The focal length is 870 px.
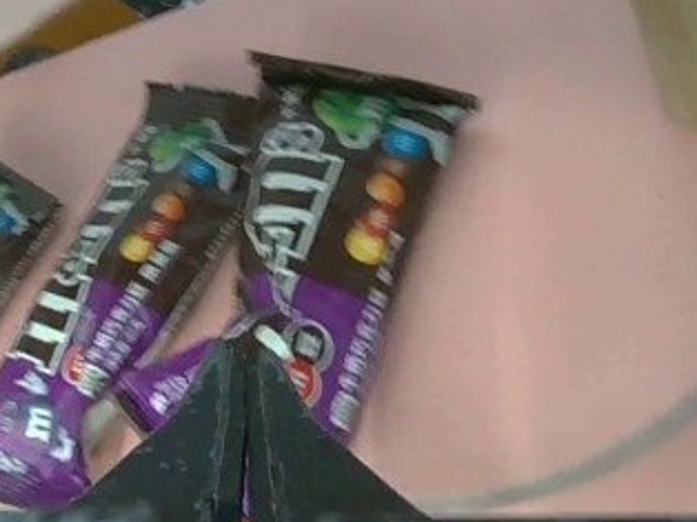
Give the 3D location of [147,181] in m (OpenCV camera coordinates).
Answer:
(-0.059, -0.024, 0.251)

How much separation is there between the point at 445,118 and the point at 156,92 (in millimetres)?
101

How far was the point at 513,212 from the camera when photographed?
0.697 ft

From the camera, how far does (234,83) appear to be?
10.78 inches

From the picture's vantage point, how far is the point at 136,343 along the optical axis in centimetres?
23.3

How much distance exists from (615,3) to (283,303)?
11.3 cm

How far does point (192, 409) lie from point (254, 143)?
132 millimetres

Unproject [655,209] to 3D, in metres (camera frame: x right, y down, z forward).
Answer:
(0.067, -0.011, 0.198)

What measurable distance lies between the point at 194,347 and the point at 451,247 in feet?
0.248

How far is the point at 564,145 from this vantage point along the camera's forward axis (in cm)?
21.4

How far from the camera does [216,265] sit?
0.800ft

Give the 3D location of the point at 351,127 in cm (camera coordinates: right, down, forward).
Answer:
(0.0, -3.4, 22.4)

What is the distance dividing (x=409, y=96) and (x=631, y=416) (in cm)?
9.5

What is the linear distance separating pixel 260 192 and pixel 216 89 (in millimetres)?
62

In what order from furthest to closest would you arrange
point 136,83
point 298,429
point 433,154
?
point 136,83, point 433,154, point 298,429

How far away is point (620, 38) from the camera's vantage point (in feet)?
0.725

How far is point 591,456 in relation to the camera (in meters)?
0.181

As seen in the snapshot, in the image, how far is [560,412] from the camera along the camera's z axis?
0.614 feet

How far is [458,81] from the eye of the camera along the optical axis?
0.777 ft

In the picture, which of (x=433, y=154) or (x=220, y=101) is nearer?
(x=433, y=154)

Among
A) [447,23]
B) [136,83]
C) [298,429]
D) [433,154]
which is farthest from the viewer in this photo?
[136,83]

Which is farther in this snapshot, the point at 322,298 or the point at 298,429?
the point at 322,298

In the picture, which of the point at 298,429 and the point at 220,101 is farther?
the point at 220,101
